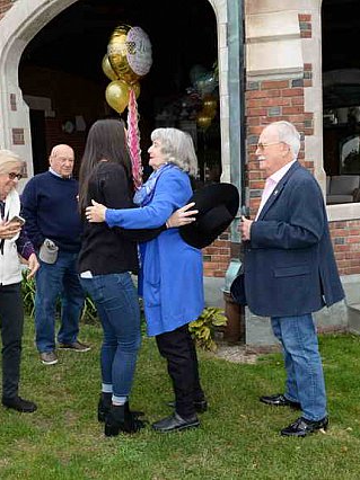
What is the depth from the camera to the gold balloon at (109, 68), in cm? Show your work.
Edges: (104, 54), (117, 80)
Actual size across the line of sight ≈ 35.1 cm
Apparent size = √((117 − 104)² + (80 − 54)²) = 29 px
Focal length ≈ 570 px
Depth = focal length × actual size ÷ apparent size = 570 × 35.1 ÷ 29 = 689.9 cm
